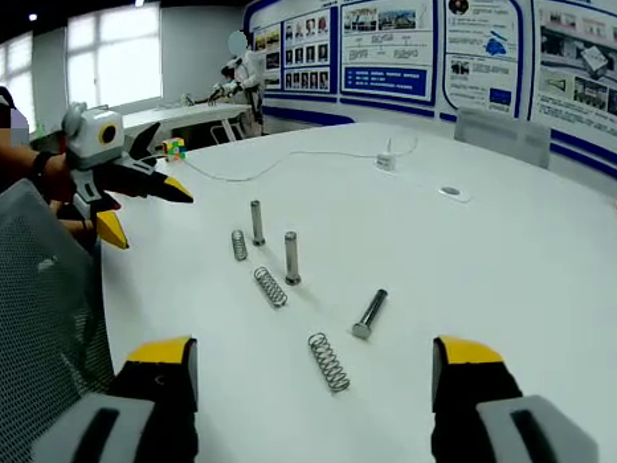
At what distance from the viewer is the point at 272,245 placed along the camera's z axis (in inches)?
13.92

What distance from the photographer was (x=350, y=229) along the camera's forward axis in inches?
15.12

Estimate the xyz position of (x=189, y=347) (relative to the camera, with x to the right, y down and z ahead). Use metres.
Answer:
(-0.042, 0.042, 0.087)

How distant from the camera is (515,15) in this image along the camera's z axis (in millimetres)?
1083

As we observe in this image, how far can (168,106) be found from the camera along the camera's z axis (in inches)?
120.45

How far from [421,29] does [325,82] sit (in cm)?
139.4

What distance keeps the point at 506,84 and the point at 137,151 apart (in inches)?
86.81

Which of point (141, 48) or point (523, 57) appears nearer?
point (523, 57)

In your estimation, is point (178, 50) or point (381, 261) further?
point (178, 50)

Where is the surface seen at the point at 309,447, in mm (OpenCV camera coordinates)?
(-1, 143, 144)

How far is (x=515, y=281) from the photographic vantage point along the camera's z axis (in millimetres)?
269

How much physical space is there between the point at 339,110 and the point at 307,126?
0.669 meters

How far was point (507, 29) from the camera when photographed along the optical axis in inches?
47.17

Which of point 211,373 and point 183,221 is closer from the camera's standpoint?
point 211,373

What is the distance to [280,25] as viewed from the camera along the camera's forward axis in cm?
307.6

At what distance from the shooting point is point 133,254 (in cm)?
32.7

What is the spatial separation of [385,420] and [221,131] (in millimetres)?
2536

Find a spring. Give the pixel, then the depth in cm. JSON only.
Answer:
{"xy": [329, 360], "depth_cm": 20.5}
